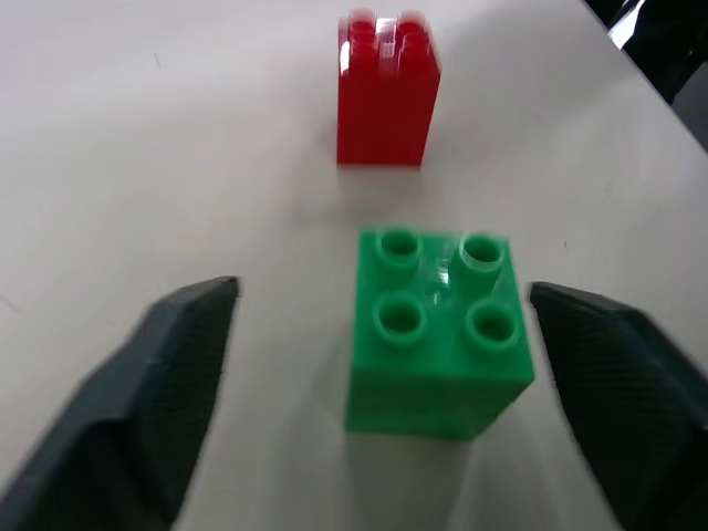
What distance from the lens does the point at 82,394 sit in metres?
0.06

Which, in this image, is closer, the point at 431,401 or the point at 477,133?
the point at 431,401

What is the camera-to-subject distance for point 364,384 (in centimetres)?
8.4

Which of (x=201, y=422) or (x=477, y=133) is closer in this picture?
(x=201, y=422)

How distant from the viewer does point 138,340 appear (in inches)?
2.65

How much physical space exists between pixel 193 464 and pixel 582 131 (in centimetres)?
18.2

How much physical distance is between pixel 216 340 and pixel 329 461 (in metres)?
0.04

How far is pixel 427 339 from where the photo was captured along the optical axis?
81 millimetres

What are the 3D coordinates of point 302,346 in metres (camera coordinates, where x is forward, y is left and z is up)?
(0.117, 0.014, -0.021)

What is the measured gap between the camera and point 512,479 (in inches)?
3.83

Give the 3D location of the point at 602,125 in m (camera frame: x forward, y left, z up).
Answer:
(0.179, -0.103, 0.059)

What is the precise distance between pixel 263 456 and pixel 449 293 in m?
0.06

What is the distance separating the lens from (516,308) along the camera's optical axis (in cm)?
8.3

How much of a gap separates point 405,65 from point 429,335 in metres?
0.10

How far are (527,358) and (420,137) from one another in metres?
0.10

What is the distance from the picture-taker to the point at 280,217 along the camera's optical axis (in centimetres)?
14.9

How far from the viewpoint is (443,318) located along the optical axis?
84 mm

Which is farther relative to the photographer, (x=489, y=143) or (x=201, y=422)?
(x=489, y=143)

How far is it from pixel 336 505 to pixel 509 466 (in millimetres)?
40

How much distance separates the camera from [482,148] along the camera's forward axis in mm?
169

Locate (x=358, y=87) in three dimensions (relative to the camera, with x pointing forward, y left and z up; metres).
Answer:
(0.142, -0.002, 0.059)
